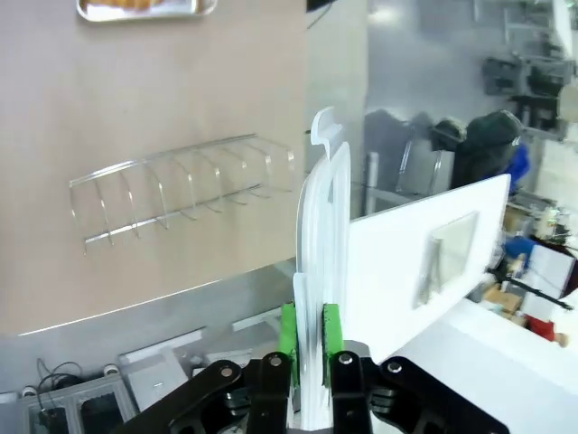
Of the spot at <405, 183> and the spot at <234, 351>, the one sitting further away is the spot at <405, 183>.
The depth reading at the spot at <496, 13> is 2.43 meters.
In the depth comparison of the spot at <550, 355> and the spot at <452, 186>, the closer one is the spot at <550, 355>.
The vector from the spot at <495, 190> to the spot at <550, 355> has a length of 0.84 meters.
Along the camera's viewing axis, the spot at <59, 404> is 1.04 meters out.
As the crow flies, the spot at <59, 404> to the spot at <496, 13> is 4.65 meters.
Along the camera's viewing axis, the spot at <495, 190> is 1.24 meters out.
